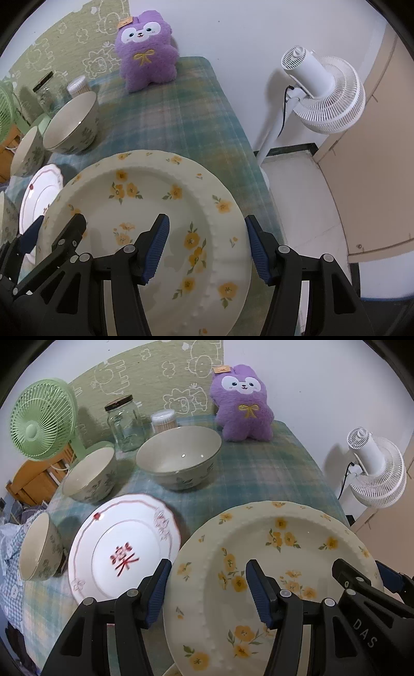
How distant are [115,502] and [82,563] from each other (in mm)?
104

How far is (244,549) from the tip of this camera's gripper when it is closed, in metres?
0.04

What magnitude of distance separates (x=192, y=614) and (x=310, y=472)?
0.30 metres

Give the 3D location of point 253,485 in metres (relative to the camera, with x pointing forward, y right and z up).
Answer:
(0.241, 0.070, 0.055)

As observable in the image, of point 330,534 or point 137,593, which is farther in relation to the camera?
point 330,534

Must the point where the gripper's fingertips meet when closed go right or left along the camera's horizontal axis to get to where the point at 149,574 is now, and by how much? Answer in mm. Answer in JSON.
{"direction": "left", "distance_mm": 70}

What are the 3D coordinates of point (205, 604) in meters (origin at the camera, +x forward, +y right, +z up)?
(0.093, -0.002, -0.055)

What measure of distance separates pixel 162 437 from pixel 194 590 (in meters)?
0.24

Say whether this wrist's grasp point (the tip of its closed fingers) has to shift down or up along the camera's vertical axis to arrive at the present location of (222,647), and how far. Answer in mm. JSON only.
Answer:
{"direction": "down", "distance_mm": 48}

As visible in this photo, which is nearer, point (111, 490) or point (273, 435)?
point (111, 490)

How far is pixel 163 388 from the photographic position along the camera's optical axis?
1.016 ft

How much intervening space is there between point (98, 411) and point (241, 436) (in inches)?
17.82

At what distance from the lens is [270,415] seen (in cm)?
28.0

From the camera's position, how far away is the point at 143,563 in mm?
178

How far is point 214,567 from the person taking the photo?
0.377 feet

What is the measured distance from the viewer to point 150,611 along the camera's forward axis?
0.07 metres

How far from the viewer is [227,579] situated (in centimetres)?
12.3

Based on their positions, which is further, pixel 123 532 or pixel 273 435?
pixel 273 435

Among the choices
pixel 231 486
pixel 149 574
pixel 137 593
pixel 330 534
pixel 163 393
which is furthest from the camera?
pixel 163 393

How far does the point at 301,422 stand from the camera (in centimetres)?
38.7

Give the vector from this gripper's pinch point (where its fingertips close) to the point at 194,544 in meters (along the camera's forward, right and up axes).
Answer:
(-0.006, -0.010, 0.015)

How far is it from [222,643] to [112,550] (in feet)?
0.60

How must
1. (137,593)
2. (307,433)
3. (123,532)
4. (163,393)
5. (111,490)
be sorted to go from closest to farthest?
(137,593) < (123,532) < (111,490) < (163,393) < (307,433)

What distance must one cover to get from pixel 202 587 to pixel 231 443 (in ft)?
1.00

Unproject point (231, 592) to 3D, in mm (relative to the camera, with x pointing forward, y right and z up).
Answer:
(120, 19, -59)

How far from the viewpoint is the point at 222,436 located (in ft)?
1.03

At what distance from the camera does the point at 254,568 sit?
9.8 centimetres
